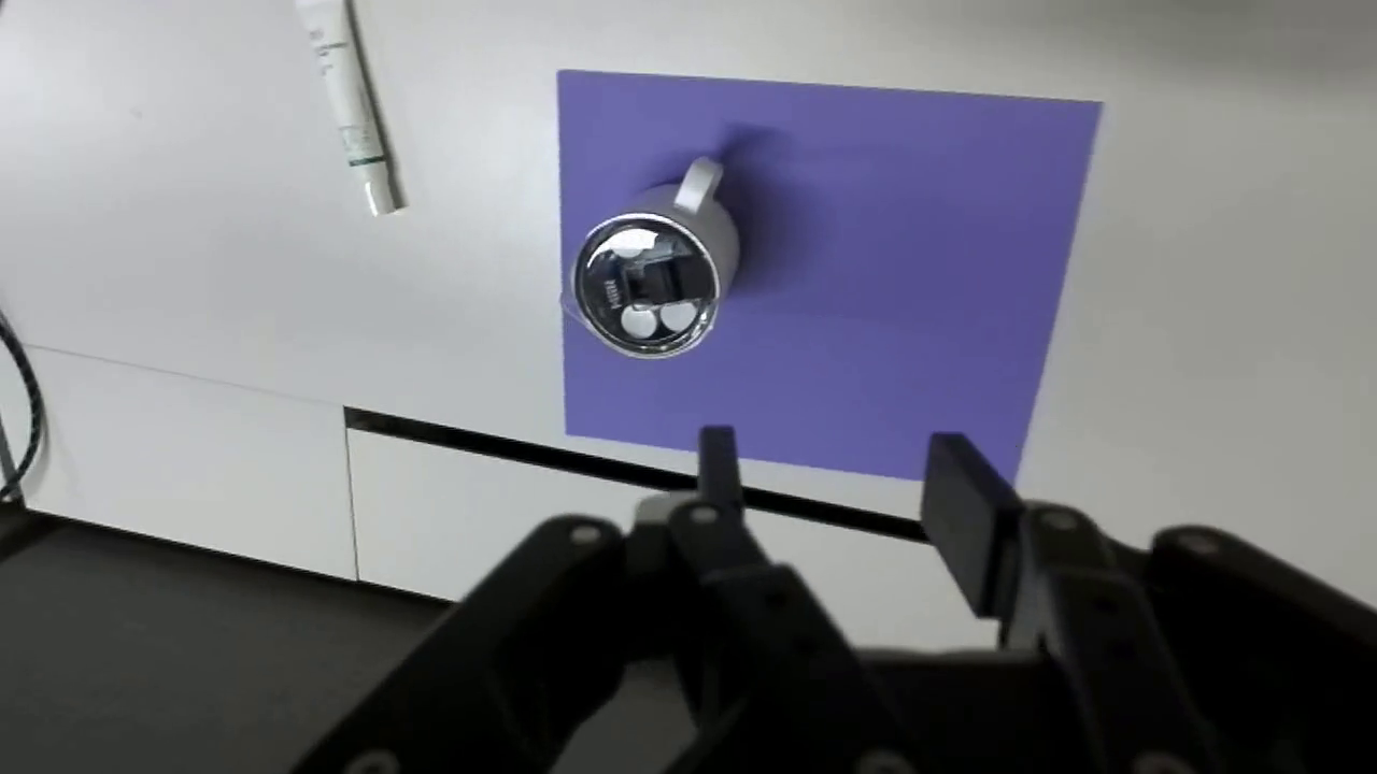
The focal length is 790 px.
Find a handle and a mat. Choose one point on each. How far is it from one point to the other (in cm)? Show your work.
Handle: at (699, 184), depth ≈ 42.7 cm
Mat: at (862, 354), depth ≈ 53.3 cm
Offset across the image ≈ 14.1 cm
Depth offset = 53.3 - 42.7 = 10.6 cm
Straight-line distance = sqrt(offset across the image^2 + depth offset^2) = sqrt(14.1^2 + 10.6^2) = 17.6 cm
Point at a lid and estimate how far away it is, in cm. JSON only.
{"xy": [650, 281], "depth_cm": 43.8}
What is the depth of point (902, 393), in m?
0.539
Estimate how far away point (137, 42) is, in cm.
53.4
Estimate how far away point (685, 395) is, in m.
0.568
